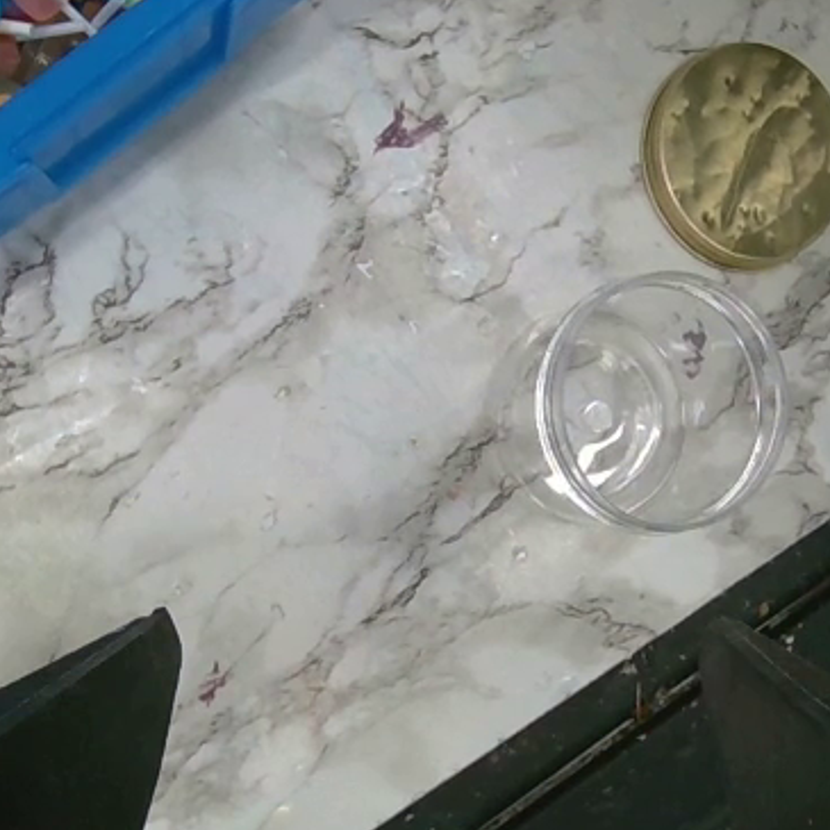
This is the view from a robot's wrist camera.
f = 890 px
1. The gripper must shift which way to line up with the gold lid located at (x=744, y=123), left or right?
right
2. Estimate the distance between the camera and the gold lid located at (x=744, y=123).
13.2 inches
